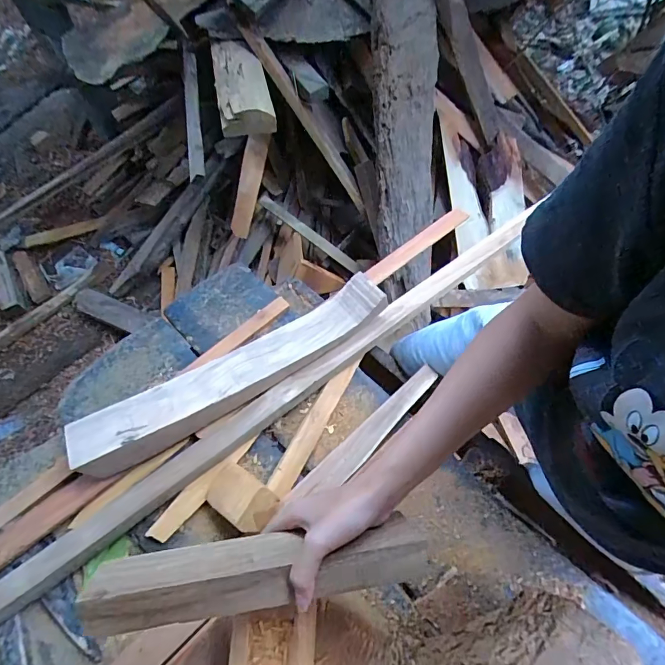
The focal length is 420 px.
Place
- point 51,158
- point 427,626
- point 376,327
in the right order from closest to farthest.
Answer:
point 427,626 → point 376,327 → point 51,158

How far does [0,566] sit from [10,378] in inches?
38.47

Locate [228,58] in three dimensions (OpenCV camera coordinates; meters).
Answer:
(-0.250, -0.658, 1.012)

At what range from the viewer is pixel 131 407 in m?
0.613

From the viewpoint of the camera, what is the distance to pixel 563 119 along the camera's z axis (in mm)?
1635

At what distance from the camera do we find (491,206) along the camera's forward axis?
1.148 metres

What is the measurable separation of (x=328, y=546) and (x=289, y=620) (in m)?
0.114

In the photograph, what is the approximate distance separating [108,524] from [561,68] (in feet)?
8.724

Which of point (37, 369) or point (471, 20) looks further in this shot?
point (37, 369)

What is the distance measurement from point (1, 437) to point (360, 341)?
1233 mm

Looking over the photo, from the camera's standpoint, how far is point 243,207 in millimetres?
1263

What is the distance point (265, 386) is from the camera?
2.149ft

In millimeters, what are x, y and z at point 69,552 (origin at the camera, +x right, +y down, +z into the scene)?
(-348, 291, 558)

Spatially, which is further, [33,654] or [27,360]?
[27,360]

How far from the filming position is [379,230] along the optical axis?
119.6cm

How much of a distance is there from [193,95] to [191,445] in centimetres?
82.3

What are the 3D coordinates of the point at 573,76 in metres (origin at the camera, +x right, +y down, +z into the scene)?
(1.190, -1.264, 2.081)

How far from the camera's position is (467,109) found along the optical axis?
1161 mm

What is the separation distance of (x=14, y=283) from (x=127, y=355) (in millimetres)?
1021

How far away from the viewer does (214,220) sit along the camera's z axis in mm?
1435

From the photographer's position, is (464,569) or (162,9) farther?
(162,9)

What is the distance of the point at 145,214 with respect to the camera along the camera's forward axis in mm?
1420

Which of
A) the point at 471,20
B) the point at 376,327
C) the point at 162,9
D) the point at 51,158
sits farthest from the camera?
the point at 51,158
